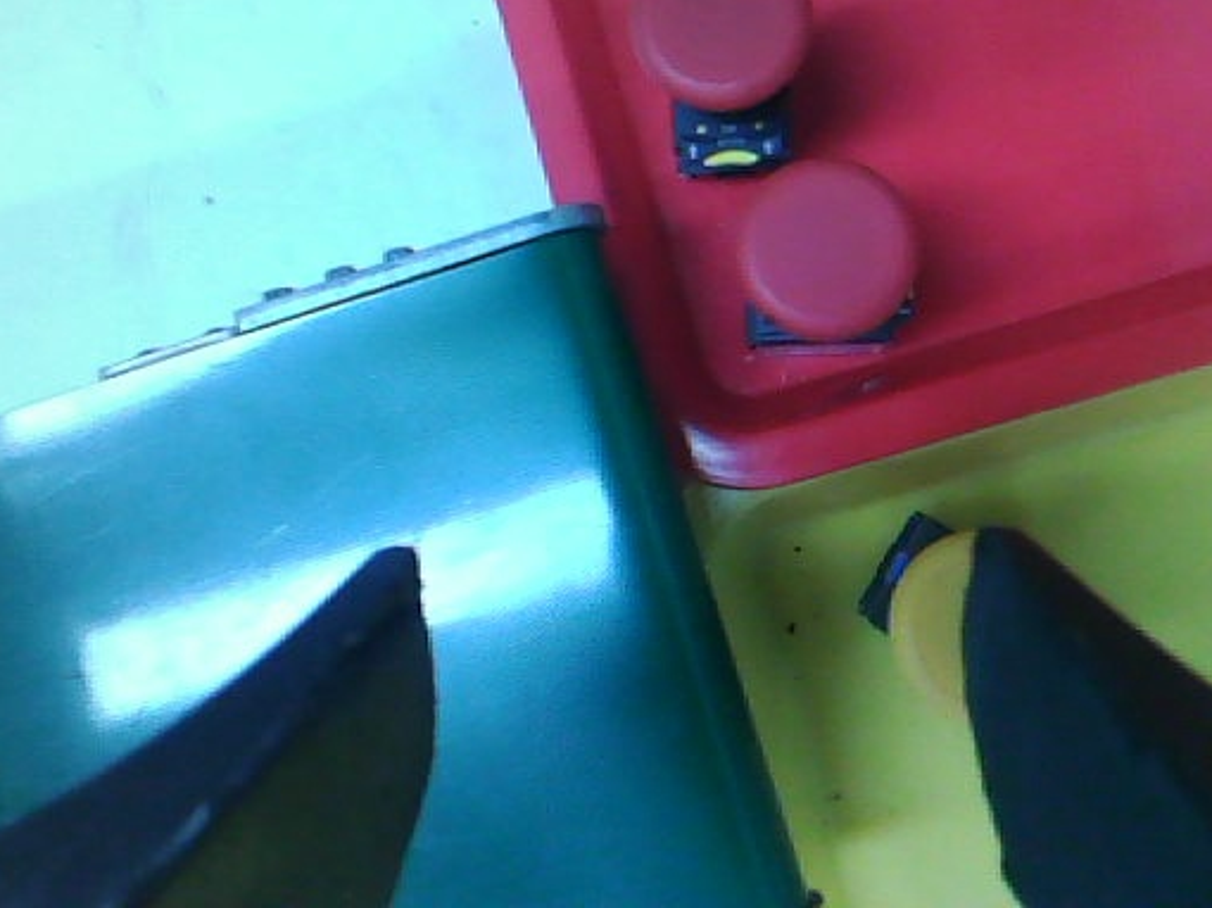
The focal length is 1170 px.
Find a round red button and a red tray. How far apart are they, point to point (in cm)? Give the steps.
Round red button: pixel (723, 3), depth ≈ 24.4 cm
Red tray: pixel (1139, 10), depth ≈ 31.7 cm
Offset in the image plane ≈ 11.5 cm
Depth offset = 31.7 - 24.4 = 7.3 cm
Distance = sqrt(offset in the image plane^2 + depth offset^2) = sqrt(11.5^2 + 7.3^2) = 13.6 cm
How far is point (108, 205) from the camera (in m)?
0.330
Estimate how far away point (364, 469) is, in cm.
24.5
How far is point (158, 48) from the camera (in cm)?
33.4
